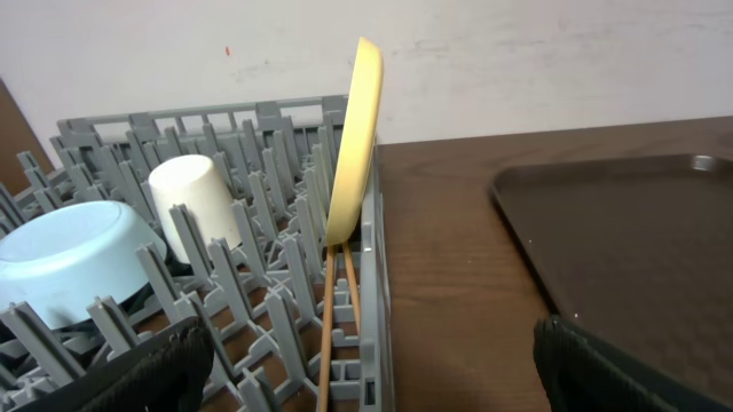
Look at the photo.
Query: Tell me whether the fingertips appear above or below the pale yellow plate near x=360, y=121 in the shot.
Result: Below
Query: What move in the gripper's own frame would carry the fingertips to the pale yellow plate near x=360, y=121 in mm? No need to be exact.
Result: 5 mm left / 13 mm up / 178 mm forward
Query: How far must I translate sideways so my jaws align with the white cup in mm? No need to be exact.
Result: 159 mm left
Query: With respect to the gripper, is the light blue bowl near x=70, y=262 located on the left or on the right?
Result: Left
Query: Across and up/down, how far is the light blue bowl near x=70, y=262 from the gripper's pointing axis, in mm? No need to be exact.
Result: 206 mm left / 75 mm down
